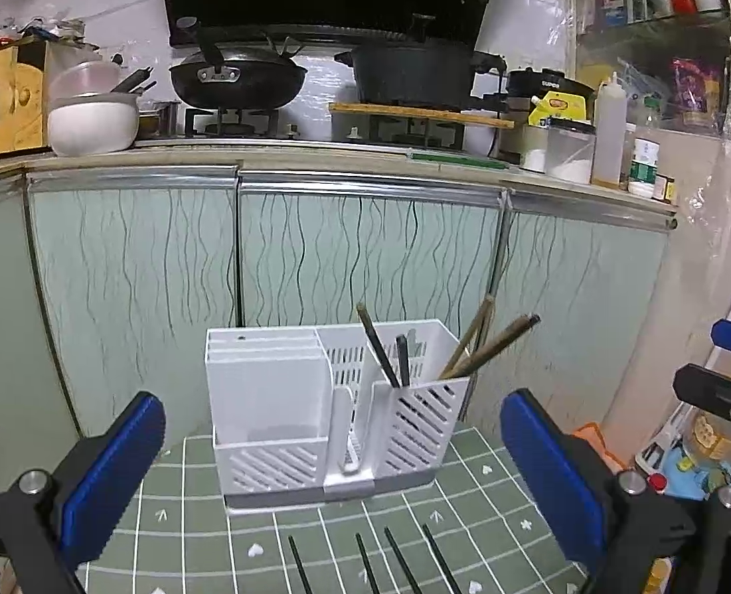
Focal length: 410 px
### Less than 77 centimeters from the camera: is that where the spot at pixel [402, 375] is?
Yep.

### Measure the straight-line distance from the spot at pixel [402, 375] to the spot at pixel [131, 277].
Measured point to point, the spot at pixel [402, 375] and the spot at pixel [131, 277] are 569 millimeters apart.

